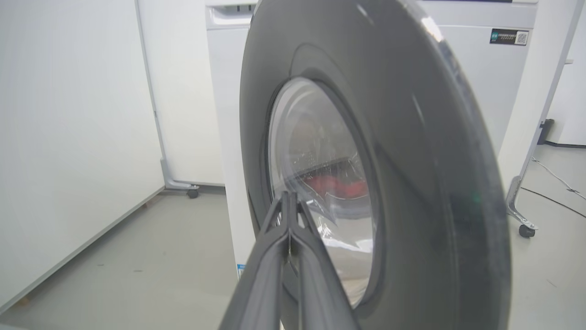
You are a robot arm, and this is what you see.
line length the surface at (x=526, y=92) to the surface at (x=87, y=21) (mm) = 1654
the surface at (x=144, y=291) z distance from camera (mm) = 685
the surface at (x=87, y=21) z distance from camera (mm) = 713
depth to the surface at (x=502, y=29) (mm) = 341
distant one of the surface at (x=225, y=225), the surface at (x=77, y=203) = surface at (x=225, y=225)
deeper object, the surface at (x=248, y=244) vs the surface at (x=526, y=92) = surface at (x=526, y=92)
distance between the surface at (x=144, y=291) and the surface at (x=248, y=244) (mm) = 417
